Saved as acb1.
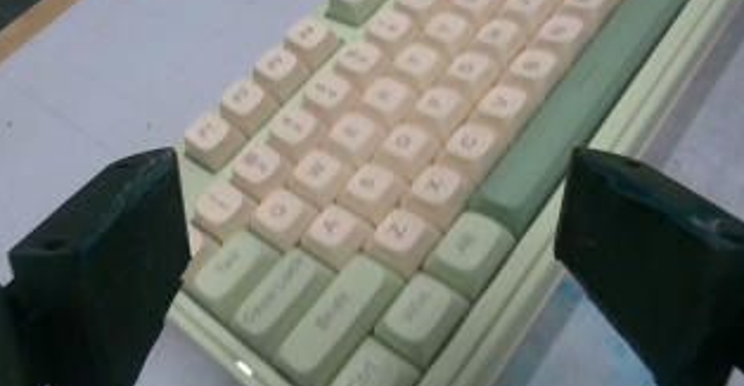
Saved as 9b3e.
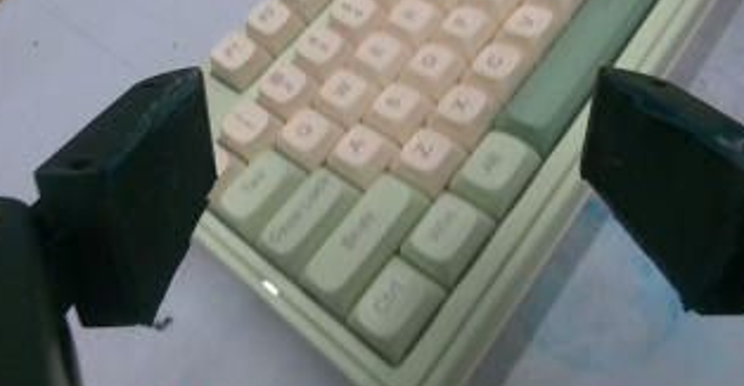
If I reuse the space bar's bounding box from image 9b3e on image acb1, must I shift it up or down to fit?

down

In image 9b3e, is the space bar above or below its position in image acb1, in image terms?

above

